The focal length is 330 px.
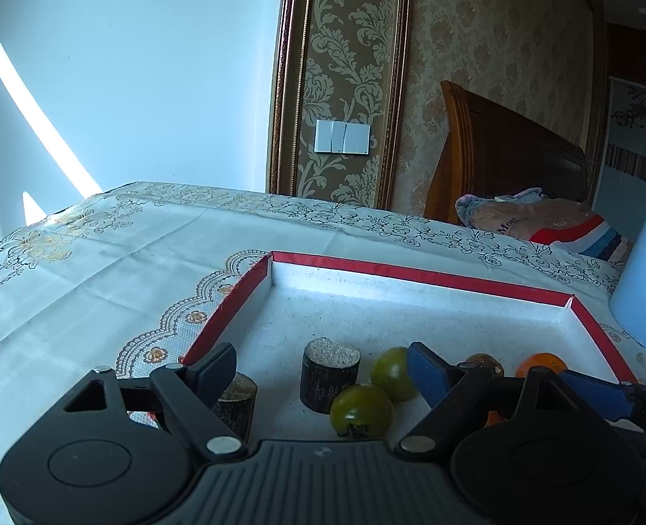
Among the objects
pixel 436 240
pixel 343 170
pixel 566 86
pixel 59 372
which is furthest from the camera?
pixel 566 86

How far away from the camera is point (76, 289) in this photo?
258 mm

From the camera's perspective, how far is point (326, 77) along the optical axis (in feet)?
2.521

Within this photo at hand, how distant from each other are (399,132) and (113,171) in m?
0.833

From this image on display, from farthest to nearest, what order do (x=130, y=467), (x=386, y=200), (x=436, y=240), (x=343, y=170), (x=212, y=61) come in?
(x=386, y=200), (x=343, y=170), (x=212, y=61), (x=436, y=240), (x=130, y=467)

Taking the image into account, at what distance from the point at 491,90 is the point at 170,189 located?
1.309 meters

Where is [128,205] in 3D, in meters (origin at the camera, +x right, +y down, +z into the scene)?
(-0.329, -0.099, 0.486)

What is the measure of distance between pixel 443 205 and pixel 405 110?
1.177 ft

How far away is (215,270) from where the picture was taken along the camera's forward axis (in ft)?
1.059

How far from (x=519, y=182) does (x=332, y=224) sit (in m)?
1.218

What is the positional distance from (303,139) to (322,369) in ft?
2.440

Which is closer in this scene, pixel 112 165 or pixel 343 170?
pixel 112 165

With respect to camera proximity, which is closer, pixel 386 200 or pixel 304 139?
pixel 304 139

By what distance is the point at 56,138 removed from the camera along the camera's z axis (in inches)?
22.21

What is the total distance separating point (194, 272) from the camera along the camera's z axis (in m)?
0.316

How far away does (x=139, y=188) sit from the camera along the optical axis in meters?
0.590

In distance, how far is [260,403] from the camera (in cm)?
18.3

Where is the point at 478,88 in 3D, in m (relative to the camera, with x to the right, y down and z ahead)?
(0.635, -0.715, 1.111)

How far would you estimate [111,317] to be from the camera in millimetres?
232

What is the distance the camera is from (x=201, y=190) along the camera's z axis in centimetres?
59.2

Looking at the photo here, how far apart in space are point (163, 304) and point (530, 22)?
195.5 centimetres

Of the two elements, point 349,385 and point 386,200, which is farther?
point 386,200

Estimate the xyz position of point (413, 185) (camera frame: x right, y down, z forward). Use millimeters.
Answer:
(323, -276, 1134)
